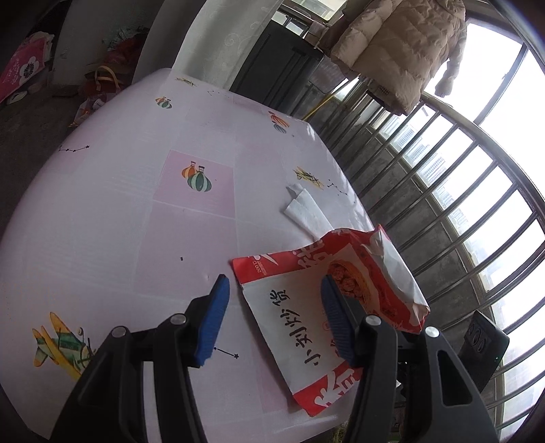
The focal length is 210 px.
<question>Depth to the surface at (x=200, y=378), please.
A: 115 mm B: 72 mm C: 45 mm</question>
<answer>A</answer>
<question>So how far away from us is the surface at (x=448, y=260) in this picture?
A: 357 mm B: 184 mm C: 696 mm</question>
<answer>C</answer>
<question>distance from the surface at (x=448, y=260) to the surface at (x=318, y=235)?
A: 2069 mm B: 857 mm C: 1331 mm</question>
<answer>B</answer>
<question>What's the camera depth reading for the surface at (x=327, y=302)?
A: 208 mm B: 101 mm</question>
<answer>B</answer>
<question>depth of the surface at (x=249, y=212)
A: 121 mm B: 60 mm C: 505 mm D: 248 mm</question>
<answer>D</answer>
<question>What's the range from the camera to the surface at (x=340, y=118)?
A: 1469 mm B: 915 mm</question>
<answer>A</answer>
